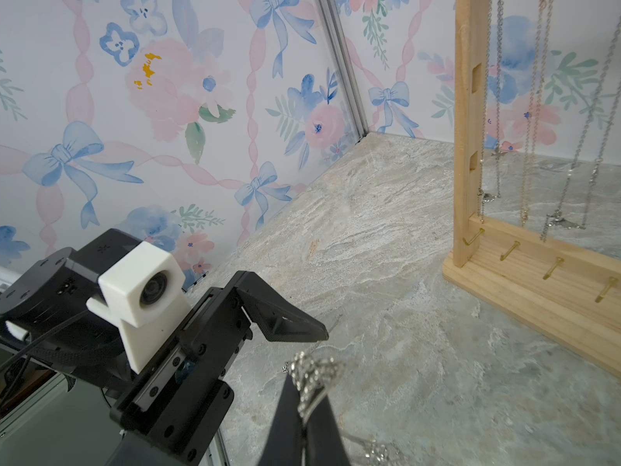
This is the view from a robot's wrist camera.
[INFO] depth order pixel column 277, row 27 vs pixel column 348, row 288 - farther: pixel column 277, row 27
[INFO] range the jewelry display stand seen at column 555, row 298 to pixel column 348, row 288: 0.279 meters
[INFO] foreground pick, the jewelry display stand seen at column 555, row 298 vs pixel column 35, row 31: the jewelry display stand seen at column 555, row 298
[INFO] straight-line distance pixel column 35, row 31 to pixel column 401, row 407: 0.778 meters
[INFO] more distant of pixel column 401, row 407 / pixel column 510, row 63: pixel column 510, row 63
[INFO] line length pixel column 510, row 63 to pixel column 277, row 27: 0.504 meters
